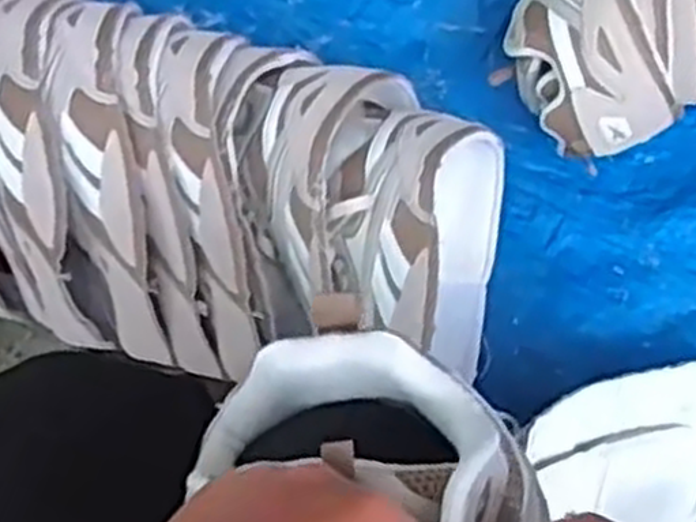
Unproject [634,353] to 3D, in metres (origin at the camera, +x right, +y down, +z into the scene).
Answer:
(0.204, 0.066, 0.717)

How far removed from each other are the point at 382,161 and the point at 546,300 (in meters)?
0.17

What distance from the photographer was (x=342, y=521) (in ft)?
0.91

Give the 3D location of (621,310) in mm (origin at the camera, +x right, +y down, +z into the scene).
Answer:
(196, 35, 722)

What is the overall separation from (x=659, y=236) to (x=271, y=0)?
36.8 centimetres

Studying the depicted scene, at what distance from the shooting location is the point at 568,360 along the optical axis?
71.8 centimetres

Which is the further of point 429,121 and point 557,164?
point 557,164

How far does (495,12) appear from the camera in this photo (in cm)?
81.8

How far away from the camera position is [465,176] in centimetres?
73.9

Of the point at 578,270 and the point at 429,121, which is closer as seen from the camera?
the point at 429,121

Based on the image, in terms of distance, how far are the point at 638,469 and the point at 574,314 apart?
0.12 m

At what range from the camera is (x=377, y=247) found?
2.112 ft

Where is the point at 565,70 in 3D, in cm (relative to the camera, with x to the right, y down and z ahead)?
(14.5, -12.7, 67.1)

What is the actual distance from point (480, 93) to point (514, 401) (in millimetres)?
243

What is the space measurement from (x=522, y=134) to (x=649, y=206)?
0.11 m

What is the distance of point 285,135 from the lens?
65.9 cm

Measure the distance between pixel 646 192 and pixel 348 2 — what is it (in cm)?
29.0

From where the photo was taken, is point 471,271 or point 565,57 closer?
point 565,57

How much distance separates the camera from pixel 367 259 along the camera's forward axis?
25.50 inches

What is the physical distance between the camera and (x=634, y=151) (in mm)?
770

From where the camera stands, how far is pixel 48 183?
672 millimetres
